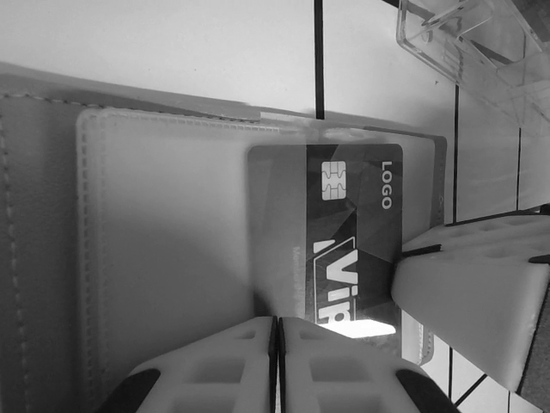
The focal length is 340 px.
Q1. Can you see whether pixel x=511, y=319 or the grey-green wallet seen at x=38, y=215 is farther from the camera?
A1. pixel x=511, y=319

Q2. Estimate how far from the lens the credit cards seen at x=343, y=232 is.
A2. 10.1 centimeters

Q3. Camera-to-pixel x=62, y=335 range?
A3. 6.5 centimeters

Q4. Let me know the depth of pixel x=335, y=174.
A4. 9.8 centimeters

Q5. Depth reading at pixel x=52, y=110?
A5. 6.4 centimeters

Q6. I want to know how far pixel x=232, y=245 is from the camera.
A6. 8.3 centimeters

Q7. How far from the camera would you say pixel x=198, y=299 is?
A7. 7.9 centimeters

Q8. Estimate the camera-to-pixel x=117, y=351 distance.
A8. 7.0 centimeters

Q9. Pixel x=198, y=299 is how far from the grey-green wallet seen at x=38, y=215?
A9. 3.7 centimeters

